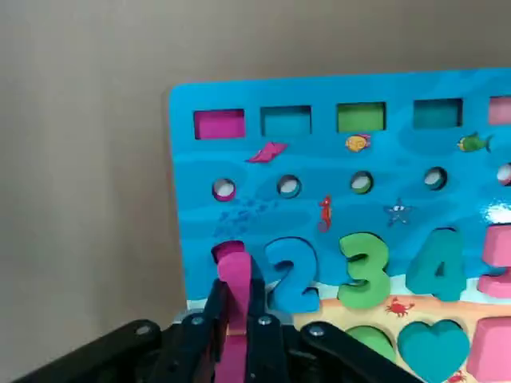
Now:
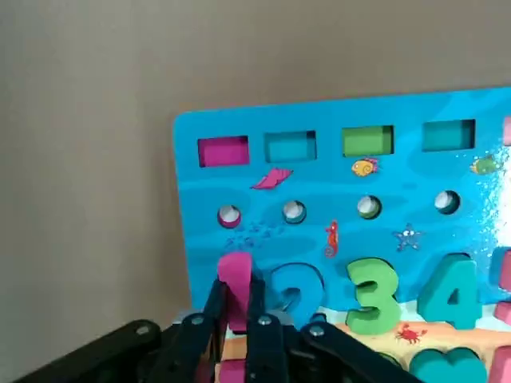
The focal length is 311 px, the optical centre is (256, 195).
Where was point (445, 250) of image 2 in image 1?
[433, 225]
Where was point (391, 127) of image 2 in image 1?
[384, 104]
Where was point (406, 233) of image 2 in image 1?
[396, 208]
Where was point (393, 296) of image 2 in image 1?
[383, 270]
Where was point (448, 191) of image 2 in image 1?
[436, 168]
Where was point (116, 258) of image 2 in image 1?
[107, 233]
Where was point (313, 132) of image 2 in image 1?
[308, 107]
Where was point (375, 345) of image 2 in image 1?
[365, 319]
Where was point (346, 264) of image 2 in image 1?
[338, 238]
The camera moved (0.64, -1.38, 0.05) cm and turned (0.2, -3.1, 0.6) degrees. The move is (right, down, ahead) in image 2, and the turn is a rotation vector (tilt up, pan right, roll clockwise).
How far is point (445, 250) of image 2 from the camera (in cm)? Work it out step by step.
In image 1: (433, 225)
Lens distortion: small
With the camera's turn undone = (433, 225) rotated by (-0.2, 3.1, -0.6) degrees = (456, 225)
Parallax in y = 225 - 250 = -25 px
Pixels from centre = 225 - 195 = 30 px
Depth = (focal length · move down - pixels from centre · move ahead) / parallax = (311 · (-1.38) - 30 · 0.05) / (-25) = (-429.18 - 1.5) / (-25) = -430.68 / (-25) = 17.2 cm
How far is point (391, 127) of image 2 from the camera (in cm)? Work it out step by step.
In image 1: (384, 104)
Lens distortion: small
With the camera's turn undone = (384, 104) rotated by (-0.2, 3.1, -0.6) degrees = (403, 102)
Parallax in y = 102 - 127 = -25 px
Pixels from centre = 102 - 195 = -93 px
Depth = (focal length · move down - pixels from centre · move ahead) / parallax = (311 · (-1.38) - (-93) · 0.05) / (-25) = (-429.18 - (-4.65)) / (-25) = -424.53 / (-25) = 17.0 cm
